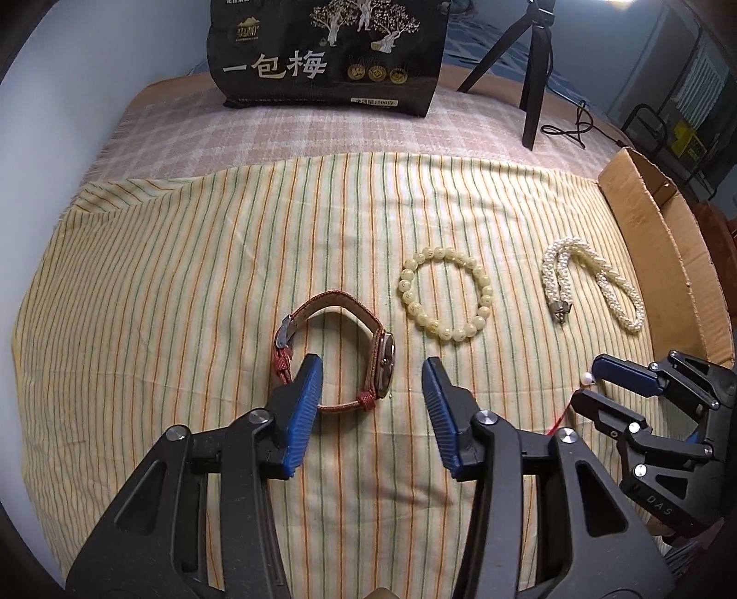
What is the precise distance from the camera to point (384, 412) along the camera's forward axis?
13.6 centimetres

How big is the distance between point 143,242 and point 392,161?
204mm

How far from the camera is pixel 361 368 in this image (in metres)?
0.144

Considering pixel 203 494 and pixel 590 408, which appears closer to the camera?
pixel 203 494

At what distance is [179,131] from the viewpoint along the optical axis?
0.223m

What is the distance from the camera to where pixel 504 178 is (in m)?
0.217

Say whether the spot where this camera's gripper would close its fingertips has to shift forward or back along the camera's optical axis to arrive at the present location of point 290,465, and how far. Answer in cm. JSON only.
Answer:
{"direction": "back", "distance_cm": 6.4}

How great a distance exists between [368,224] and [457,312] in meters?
0.079

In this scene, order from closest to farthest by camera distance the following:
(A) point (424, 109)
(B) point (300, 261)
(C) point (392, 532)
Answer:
(C) point (392, 532)
(B) point (300, 261)
(A) point (424, 109)

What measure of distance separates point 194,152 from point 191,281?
14.4cm

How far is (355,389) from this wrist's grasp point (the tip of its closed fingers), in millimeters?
19

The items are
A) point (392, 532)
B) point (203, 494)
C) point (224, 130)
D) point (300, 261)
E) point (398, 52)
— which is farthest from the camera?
point (224, 130)

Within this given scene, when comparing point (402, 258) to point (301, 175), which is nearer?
point (402, 258)

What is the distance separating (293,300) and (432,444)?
0.361 ft

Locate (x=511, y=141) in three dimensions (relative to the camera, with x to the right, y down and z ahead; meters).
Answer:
(0.158, -0.165, 0.254)

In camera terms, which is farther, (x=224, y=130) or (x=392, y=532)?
(x=224, y=130)

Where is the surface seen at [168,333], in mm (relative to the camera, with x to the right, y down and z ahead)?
(-120, 26, 138)

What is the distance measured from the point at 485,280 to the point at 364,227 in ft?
0.279

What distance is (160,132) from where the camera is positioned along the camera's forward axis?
0.224m

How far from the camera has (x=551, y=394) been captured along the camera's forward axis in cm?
14.3

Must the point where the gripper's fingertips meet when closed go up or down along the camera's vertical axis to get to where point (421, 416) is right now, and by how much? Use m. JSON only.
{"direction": "down", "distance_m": 0.031}

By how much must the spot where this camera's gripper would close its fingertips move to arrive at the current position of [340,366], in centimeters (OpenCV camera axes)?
(-1.5, 0.5, 1.3)

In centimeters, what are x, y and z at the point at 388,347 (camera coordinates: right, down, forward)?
(0.9, 2.6, 12.9)

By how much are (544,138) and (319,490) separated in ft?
1.367

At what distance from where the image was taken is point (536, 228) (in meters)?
0.196

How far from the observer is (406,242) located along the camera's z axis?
0.589 ft

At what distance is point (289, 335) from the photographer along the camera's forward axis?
13.6cm
